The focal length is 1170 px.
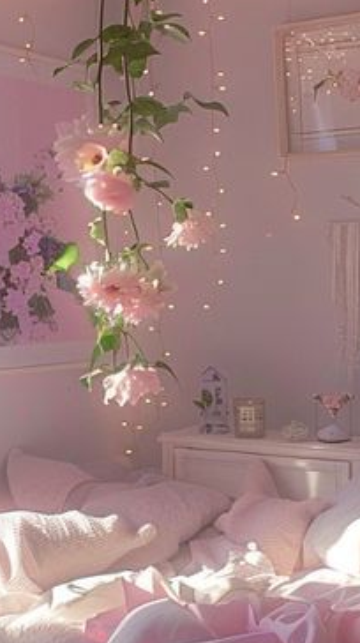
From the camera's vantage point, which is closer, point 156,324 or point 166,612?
point 166,612

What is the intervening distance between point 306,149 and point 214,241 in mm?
464

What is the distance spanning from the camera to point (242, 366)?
159 inches

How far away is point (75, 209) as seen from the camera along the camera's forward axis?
3.90 metres

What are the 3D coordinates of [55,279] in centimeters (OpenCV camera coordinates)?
(-40, -13, 380)

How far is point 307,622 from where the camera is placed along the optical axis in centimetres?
202

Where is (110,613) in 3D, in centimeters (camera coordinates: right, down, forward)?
(-13, 56, 224)

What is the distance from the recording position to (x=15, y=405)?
12.0 feet

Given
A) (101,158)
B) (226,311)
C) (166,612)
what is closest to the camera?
(101,158)

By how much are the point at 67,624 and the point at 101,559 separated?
59 cm

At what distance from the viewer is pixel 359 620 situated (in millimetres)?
2087

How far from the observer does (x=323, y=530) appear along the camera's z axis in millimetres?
2978

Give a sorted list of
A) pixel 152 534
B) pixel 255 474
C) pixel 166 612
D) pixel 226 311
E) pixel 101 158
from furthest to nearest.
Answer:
pixel 226 311
pixel 255 474
pixel 152 534
pixel 166 612
pixel 101 158

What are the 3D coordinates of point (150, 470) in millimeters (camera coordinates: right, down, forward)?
(-99, 507, 3971)

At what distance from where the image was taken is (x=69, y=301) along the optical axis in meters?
3.90

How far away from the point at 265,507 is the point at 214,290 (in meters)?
1.08

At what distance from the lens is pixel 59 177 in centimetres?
375

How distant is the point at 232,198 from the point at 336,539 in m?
1.48

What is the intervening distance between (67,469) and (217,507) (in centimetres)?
50

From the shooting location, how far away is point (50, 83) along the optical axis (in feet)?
12.5

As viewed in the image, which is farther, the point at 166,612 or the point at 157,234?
the point at 157,234

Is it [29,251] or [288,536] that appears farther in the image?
[29,251]

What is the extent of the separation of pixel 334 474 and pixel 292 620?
132 cm
